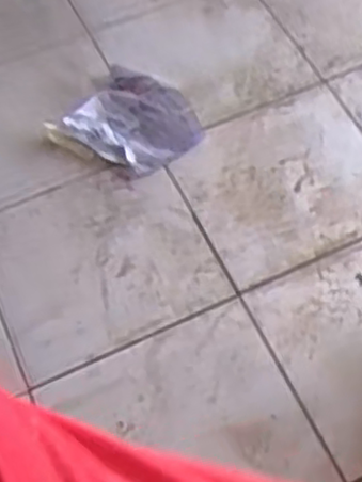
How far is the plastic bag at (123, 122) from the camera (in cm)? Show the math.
Edge pixels: (82, 156), (169, 84)
True size ≈ 17.7 cm
Size in the image = sqrt((169 - 82)^2 + (156 - 84)^2) = 113 px
Focal length ≈ 780 px
Depth = focal length * true size / size in the image = 780 * 17.7 / 113 = 122.2 cm
